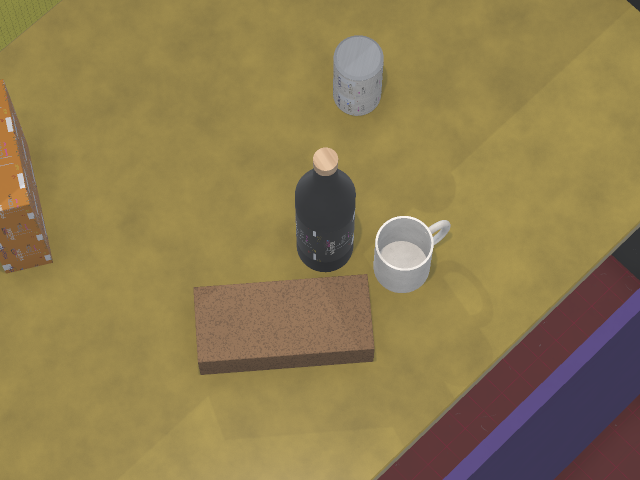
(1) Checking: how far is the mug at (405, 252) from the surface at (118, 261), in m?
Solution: 0.38
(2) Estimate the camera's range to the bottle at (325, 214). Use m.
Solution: 2.33
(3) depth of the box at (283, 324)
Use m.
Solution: 2.43
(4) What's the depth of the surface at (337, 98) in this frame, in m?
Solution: 2.57
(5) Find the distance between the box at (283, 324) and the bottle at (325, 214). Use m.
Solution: 0.18
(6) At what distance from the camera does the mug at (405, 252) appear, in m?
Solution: 2.53
